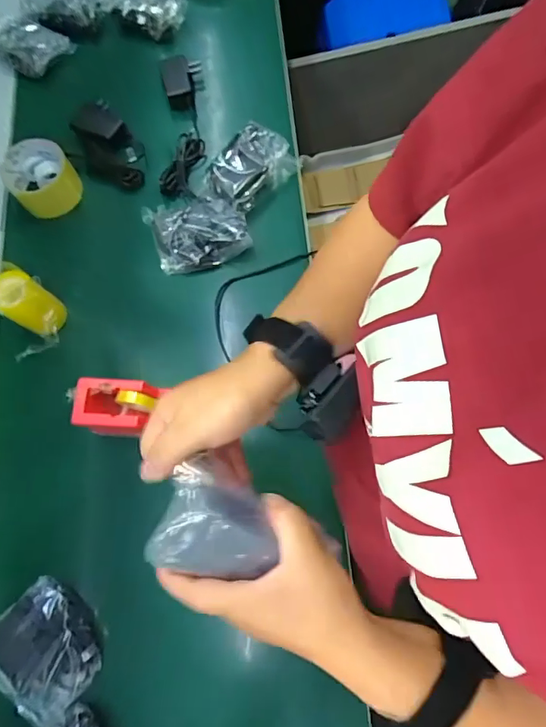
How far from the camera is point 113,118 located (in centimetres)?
64.5

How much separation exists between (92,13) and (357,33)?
29.40 inches

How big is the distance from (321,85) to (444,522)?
0.89 m

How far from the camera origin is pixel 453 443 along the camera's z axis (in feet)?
0.69

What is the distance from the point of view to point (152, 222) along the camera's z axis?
59.7cm

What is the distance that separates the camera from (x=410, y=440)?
0.23 metres

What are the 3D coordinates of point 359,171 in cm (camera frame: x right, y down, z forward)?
(19.7, -43.9, 106.4)

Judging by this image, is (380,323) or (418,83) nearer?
(380,323)

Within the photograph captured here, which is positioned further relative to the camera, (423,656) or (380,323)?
(423,656)

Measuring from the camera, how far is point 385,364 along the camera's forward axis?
244 mm

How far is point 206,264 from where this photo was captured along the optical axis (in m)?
0.59

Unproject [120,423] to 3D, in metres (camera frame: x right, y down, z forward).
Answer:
(-0.153, 0.060, 0.479)

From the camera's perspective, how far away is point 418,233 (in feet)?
0.80

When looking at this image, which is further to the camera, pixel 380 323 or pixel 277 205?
pixel 277 205

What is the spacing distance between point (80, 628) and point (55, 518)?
0.14 meters

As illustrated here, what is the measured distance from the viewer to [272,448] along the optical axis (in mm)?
483

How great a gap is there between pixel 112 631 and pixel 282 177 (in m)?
0.59

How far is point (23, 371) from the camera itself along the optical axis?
1.877 feet

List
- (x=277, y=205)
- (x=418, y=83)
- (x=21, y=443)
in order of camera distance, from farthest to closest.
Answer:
(x=418, y=83)
(x=277, y=205)
(x=21, y=443)

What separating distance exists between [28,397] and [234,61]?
72.8 cm

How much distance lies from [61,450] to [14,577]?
0.14 meters

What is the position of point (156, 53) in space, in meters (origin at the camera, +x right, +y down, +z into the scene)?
(-0.183, -0.488, 0.730)

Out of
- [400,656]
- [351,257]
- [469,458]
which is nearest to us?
[469,458]
